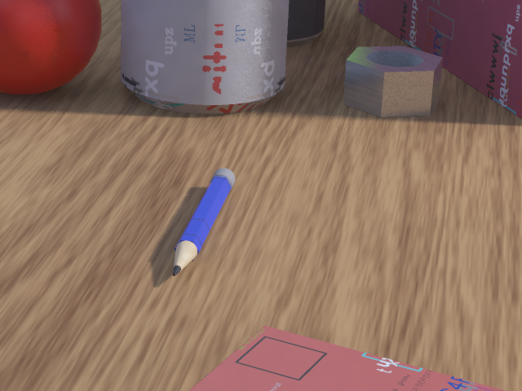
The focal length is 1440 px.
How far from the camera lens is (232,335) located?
42.2cm

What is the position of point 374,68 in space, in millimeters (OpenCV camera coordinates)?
(48, -54, 613)

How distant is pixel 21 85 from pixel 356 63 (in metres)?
0.142

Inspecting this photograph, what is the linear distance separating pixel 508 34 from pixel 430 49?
0.259 feet

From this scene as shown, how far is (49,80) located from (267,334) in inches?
10.72

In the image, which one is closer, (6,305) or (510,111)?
(6,305)

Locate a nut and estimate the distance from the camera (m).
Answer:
(392, 81), 0.611 m

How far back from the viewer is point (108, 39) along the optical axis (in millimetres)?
710

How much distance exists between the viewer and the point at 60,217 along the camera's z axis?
19.61 inches

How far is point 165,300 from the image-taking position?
0.441m

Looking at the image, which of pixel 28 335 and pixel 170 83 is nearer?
pixel 28 335

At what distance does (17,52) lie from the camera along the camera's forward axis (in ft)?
1.933

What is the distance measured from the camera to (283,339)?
359mm

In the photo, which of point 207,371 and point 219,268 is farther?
point 219,268

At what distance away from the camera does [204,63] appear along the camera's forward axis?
0.595 m

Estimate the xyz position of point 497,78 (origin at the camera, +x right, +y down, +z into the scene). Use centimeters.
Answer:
(10.5, -5.2, 63.9)

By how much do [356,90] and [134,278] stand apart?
0.199 m

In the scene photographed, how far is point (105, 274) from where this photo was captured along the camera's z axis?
1.500 ft
